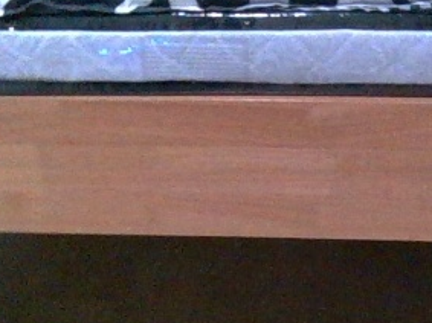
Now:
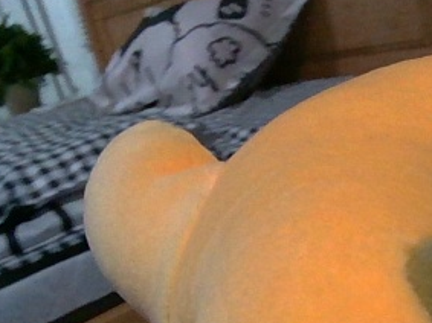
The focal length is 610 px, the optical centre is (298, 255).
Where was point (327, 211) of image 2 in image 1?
out of view
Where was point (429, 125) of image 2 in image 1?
out of view
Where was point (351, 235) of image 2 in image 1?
out of view
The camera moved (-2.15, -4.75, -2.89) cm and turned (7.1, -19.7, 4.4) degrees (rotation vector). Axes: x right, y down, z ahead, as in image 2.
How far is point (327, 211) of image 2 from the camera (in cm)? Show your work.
In image 1: out of view, so can't triangulate
Depth ≈ 7.9 cm
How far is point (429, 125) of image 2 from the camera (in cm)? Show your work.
In image 1: out of view, so can't triangulate
Depth ≈ 11.6 cm
